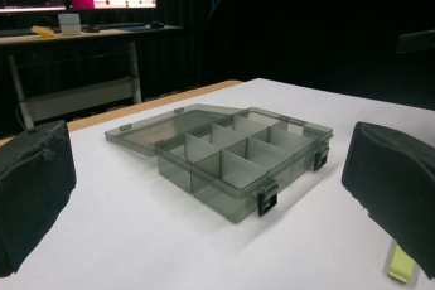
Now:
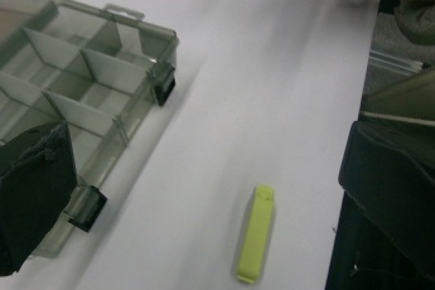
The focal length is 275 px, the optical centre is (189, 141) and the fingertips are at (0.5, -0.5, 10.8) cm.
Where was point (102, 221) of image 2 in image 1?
[270, 216]
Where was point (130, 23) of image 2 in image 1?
[298, 123]
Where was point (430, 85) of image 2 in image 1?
out of view
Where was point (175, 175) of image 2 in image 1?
[327, 207]
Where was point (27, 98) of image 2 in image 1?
[208, 152]
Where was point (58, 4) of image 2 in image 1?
[250, 111]
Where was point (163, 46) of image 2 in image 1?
[319, 138]
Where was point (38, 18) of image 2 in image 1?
[229, 117]
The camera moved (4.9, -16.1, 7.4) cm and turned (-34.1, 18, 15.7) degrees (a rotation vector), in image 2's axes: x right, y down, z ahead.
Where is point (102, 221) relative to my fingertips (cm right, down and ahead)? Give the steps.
Match in image 1: (270, 216)
Lens distortion: small
Without the rotation = (270, 216) rotated by (34.1, -18, -15.7) degrees = (175, 35)
Shift in y = 35 − 221 = -186 px
Pixels from centre = 35 − 141 = -106 px
Depth = (focal length × move down − pixels from centre × move ahead) ÷ shift = (275 × (-16.1) − (-106) × 7.4) ÷ (-186) = (-4427.5 − (-784.4)) ÷ (-186) = -3643.1 ÷ (-186) = 19.6 cm
Right of the camera = (x − centre x) × depth ÷ focal length = (102 − 189) × 19.6 ÷ 275 = -6.2 cm
Down from the camera = (y − centre y) × depth ÷ focal length = (221 − 141) × 19.6 ÷ 275 = 5.7 cm
From the fingertips = (right, down, depth) − fingertips = (-6.2, 5.7, 19.6) − (0.5, -0.5, 10.8) = (-6.7, 6.2, 8.8) cm
Would the fingertips close on that exact spot? no
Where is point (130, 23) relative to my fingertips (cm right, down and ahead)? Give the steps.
Match in image 1: (298, 123)
Lens distortion: small
Without the rotation = (298, 123) rotated by (34.1, -18, -15.7) degrees = (185, -88)
Shift in y = -88 − 23 = -111 px
Pixels from centre = -88 − 141 = -229 px
Depth = (focal length × move down − pixels from centre × move ahead) ÷ shift = (275 × (-16.1) − (-229) × 7.4) ÷ (-111) = (-4427.5 − (-1694.6)) ÷ (-111) = -2732.9 ÷ (-111) = 24.6 cm
Right of the camera = (x − centre x) × depth ÷ focal length = (130 − 189) × 24.6 ÷ 275 = -5.3 cm
Down from the camera = (y − centre y) × depth ÷ focal length = (23 − 141) × 24.6 ÷ 275 = -10.6 cm
From the fingertips = (right, down, depth) − fingertips = (-5.3, -10.6, 24.6) − (0.5, -0.5, 10.8) = (-5.8, -10.1, 13.8) cm
Would the fingertips close on that exact spot? no
